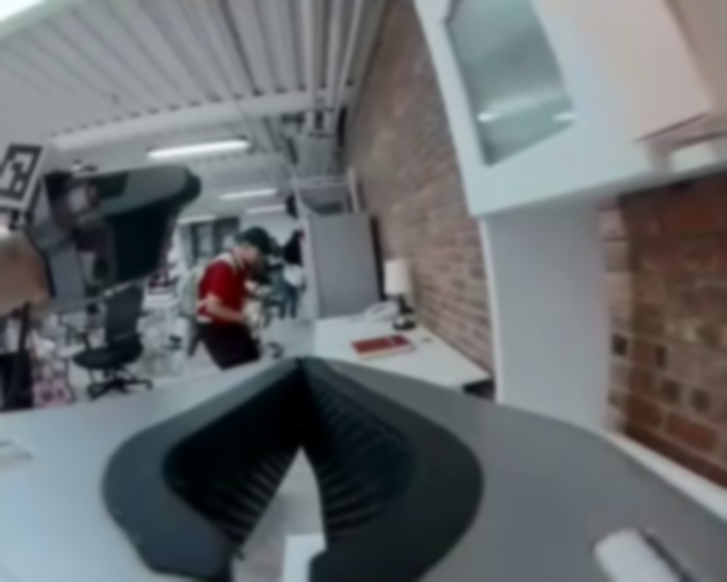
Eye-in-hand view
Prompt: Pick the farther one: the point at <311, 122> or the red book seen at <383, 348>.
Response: point at <311, 122>

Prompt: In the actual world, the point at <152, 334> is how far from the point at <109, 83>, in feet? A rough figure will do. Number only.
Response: 9

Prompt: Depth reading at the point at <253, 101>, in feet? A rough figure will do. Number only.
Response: 9

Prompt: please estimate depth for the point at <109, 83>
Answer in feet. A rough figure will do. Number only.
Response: 6

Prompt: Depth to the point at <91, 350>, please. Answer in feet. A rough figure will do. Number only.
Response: 8

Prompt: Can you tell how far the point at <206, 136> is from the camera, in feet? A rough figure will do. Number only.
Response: 11

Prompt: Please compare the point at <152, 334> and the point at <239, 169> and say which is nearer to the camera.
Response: point at <152, 334>

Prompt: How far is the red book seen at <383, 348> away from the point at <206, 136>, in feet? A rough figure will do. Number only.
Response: 12

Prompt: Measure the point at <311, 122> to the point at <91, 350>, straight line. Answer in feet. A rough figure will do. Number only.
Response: 10

